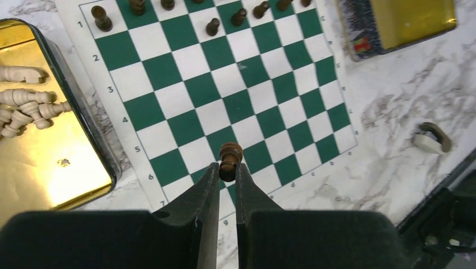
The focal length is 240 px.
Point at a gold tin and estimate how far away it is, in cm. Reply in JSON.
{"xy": [60, 168], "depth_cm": 26.0}
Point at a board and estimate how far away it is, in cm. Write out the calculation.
Location: (198, 91)
Edge pixels: (104, 105), (346, 88)
Apparent span = √((346 - 104)² + (105 - 88)²) = 243 px
Physical span ≈ 34.0 cm
Depth = focal length × physical span / apparent span = 240 × 34.0 / 243 = 33.6 cm
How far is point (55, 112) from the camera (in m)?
0.25
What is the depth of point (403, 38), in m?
0.41
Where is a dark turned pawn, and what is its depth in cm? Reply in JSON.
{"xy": [103, 22], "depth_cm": 25.4}
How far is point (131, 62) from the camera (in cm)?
28.0
